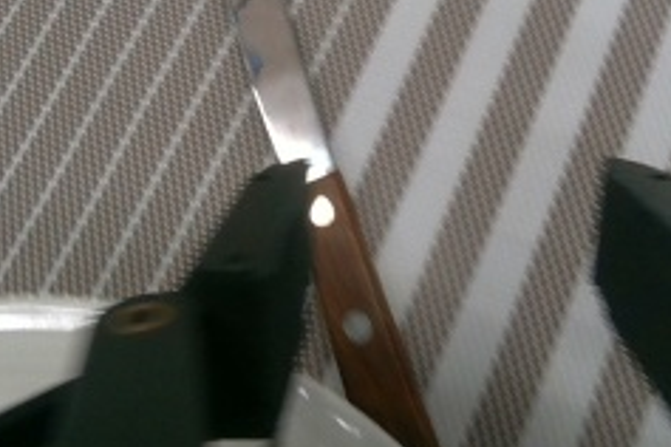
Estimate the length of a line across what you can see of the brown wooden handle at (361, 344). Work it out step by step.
Physical size ≈ 1.5 cm
Edge pixels: (335, 354), (397, 332)
Size in the image = √((397 - 335)² + (354 - 332)²) = 66 px
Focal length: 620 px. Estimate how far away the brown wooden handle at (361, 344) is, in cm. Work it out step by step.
Depth = focal length × physical size / size in the image = 620 × 1.5 / 66 = 14.1 cm
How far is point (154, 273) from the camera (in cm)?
15.0
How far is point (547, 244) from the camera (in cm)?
14.5
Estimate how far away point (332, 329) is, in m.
0.141
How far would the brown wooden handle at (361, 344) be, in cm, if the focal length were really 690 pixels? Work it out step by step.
Depth = focal length × physical size / size in the image = 690 × 1.5 / 66 = 15.7 cm
